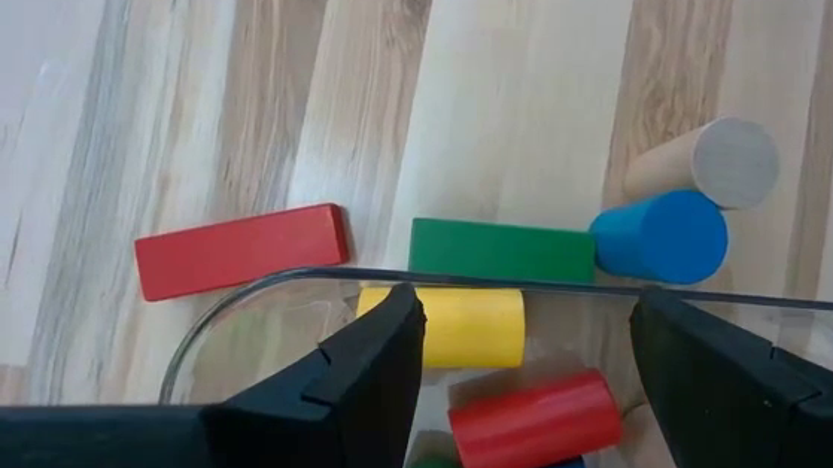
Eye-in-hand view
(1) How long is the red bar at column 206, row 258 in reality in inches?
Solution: 3.0 inches.
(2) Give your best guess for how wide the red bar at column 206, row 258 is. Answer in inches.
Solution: 0.9 inches.
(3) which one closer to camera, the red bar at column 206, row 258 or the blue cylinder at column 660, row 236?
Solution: The blue cylinder.
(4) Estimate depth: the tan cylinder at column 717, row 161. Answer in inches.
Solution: 6.0 inches.
